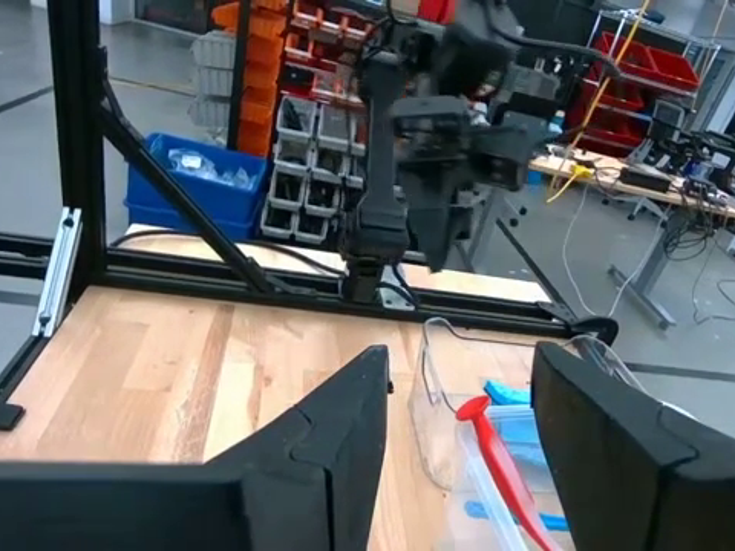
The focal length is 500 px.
Looking at the point at [443, 386] and the point at [190, 159], the camera sits closer to the point at [443, 386].
The distance of the point at [495, 215] from the point at [443, 386] is about 2.37 m.
The point at [192, 293] has a depth from the camera of 0.69 m.
By my estimate, the point at [695, 273] is 3.66 m from the camera.
The straight-line distance between the point at [287, 42] and the point at [192, 293] is 1.75 m.
The point at [287, 42] lies at roughly 2.11 m from the camera.
The camera is separated from the point at [495, 215] by 2.86 m.
